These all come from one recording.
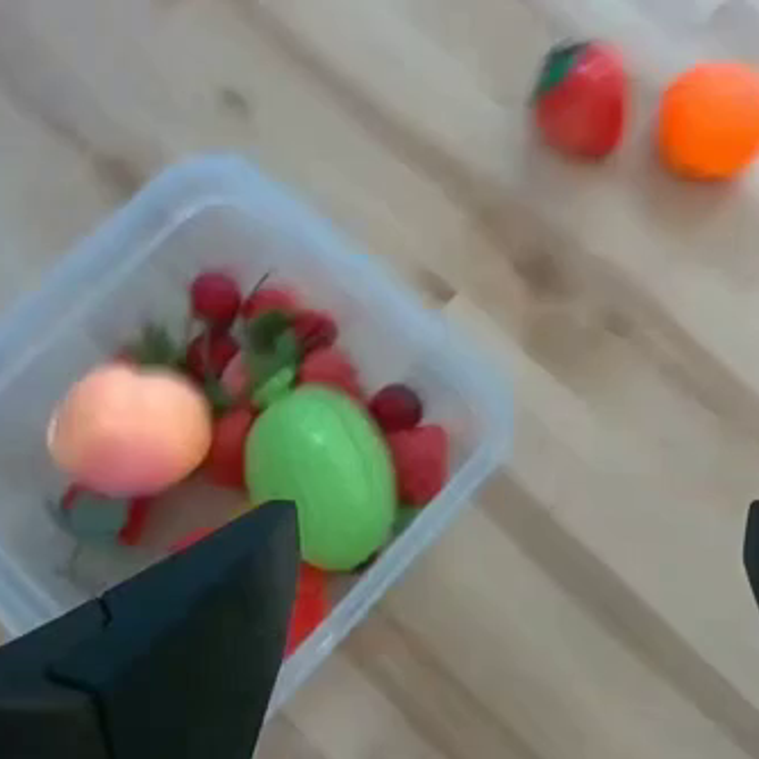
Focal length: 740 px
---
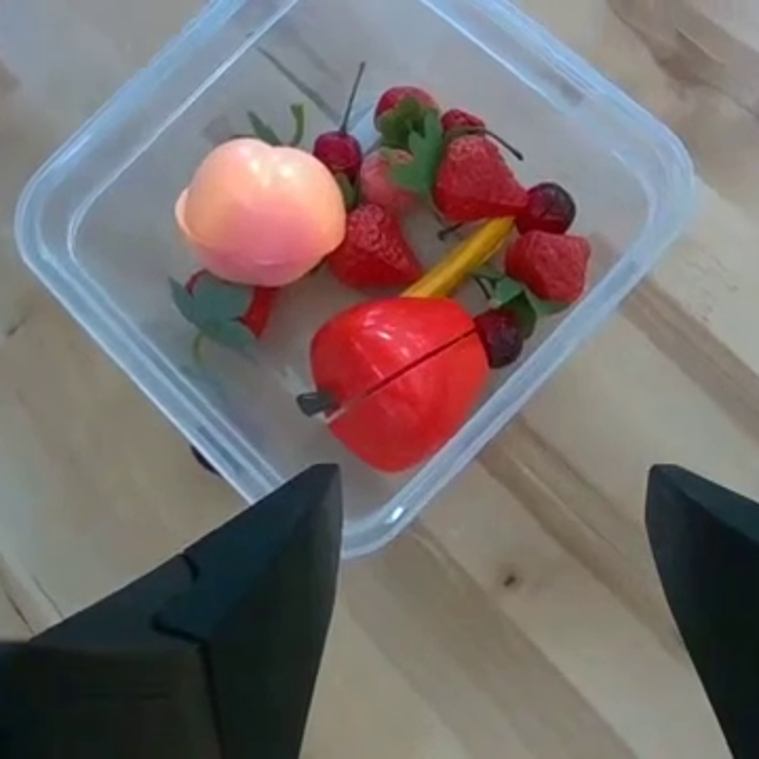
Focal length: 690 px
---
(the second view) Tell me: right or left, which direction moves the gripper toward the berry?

right

